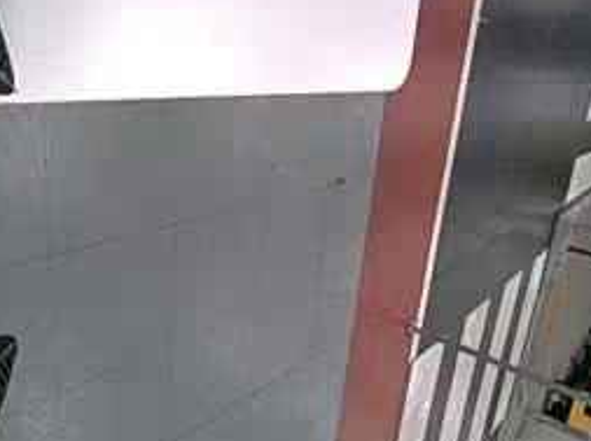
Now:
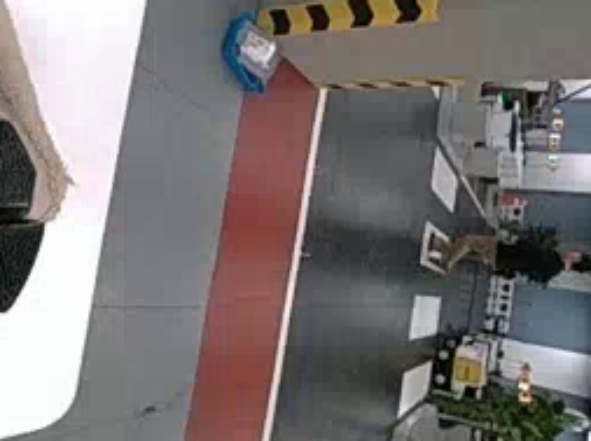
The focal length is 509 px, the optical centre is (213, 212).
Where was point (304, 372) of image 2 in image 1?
[477, 151]
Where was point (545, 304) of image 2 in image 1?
out of view
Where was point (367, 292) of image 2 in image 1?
[547, 65]
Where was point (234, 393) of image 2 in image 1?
[412, 169]
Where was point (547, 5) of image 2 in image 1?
out of view
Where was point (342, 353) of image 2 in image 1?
[515, 133]
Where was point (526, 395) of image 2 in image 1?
out of view
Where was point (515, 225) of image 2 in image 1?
out of view
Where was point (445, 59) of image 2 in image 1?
out of view
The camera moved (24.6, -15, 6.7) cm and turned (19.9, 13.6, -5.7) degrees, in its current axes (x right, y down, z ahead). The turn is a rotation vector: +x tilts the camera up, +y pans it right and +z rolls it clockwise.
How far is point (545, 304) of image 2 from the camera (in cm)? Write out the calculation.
In image 1: out of view, so can't triangulate
Estimated depth ≈ 1288.8 cm
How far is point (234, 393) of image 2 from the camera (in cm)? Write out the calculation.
In image 1: (412, 169)
Lens distortion: small
Without the rotation = (412, 169) rotated by (-19.9, -13.6, 5.7) degrees = (280, 361)
Parallax in x = 280 - 234 = 46 px
Pixels from centre = 280 - 213 = 67 px
Depth = (focal length * move right - pixels from centre * move ahead) / parallax = (509 * 24.6 - 67 * 6.7) / 46 = (12521.4 - 448.9) / 46 = 12072.5 / 46 = 262.4 cm
